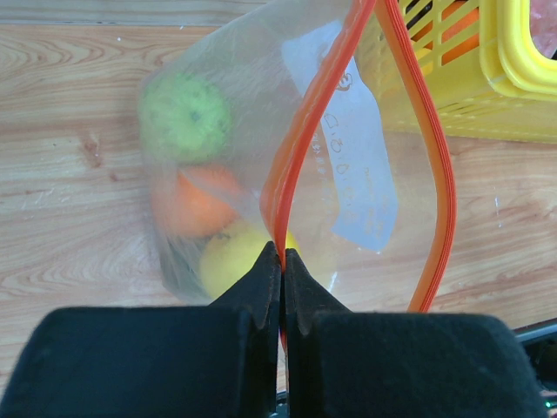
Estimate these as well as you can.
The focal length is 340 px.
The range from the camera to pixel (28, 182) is 319 mm.
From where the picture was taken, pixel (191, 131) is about 342 mm away.
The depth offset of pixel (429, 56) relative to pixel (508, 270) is -210 mm.
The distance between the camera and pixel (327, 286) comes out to 395 mm.
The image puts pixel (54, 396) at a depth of 29 mm.
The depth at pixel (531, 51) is 166 mm.
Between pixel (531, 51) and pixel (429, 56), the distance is 96 mm.
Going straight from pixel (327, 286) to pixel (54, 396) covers 379 mm.
